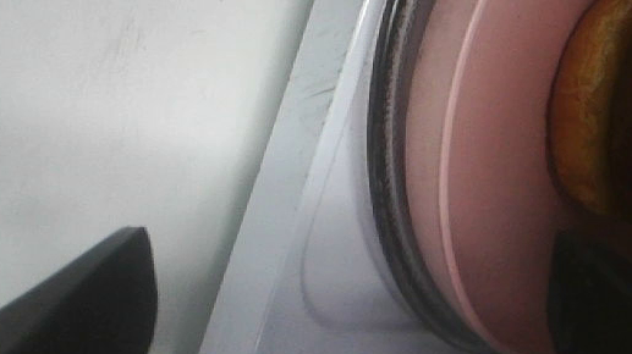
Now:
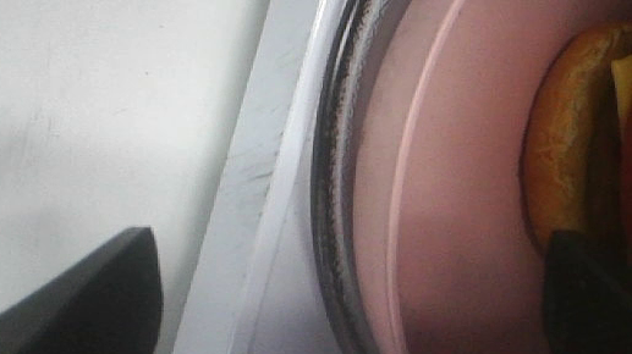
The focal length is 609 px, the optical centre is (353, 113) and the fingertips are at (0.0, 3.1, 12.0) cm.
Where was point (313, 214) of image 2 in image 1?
[369, 128]
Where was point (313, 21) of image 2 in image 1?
out of view
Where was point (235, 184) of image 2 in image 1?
[297, 101]
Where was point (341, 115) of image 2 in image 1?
[398, 40]
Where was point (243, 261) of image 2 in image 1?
[305, 164]
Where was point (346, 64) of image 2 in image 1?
out of view
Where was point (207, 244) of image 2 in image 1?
[269, 153]
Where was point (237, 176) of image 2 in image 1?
[300, 94]
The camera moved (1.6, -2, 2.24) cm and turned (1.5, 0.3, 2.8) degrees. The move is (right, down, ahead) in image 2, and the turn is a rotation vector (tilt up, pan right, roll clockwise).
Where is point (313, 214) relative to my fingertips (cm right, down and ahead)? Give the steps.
Same point in image 1: (369, 128)
Lens distortion: small
Corrected for the turn = (369, 128) rotated by (-1.5, -0.3, -2.8) degrees = (367, 143)
Shift in y = 143 - 214 = -71 px
Pixels from centre = 143 - 113 = 30 px
Depth = (focal length · move down - pixels from centre · move ahead) / shift = (609 · (-2) - 30 · 2.24) / (-71) = (-1218 - 67.2) / (-71) = -1285.2 / (-71) = 18.1 cm
Right of the camera = (x - centre x) · depth / focal length = (313 - 353) · 18.1 / 609 = -1.2 cm
Down from the camera = (y - centre y) · depth / focal length = (214 - 113) · 18.1 / 609 = 3.0 cm
Offset = (right, down, depth) - fingertips = (-1.2, 3.0, 18.1) - (0.0, 3.1, 12.0) = (-1.2, -0.1, 6.1) cm
Between the fingers? no
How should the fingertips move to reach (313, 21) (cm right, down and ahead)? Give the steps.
Same point in image 1: out of view, so can't triangulate
Depth ≈ 17.7 cm
Right of the camera = (x - centre x) · depth / focal length = (313 - 353) · 17.7 / 609 = -1.2 cm
Down from the camera = (y - centre y) · depth / focal length = (21 - 113) · 17.7 / 609 = -2.7 cm
Offset = (right, down, depth) - fingertips = (-1.2, -2.7, 17.7) - (0.0, 3.1, 12.0) = (-1.2, -5.8, 5.7) cm
Between the fingers? no
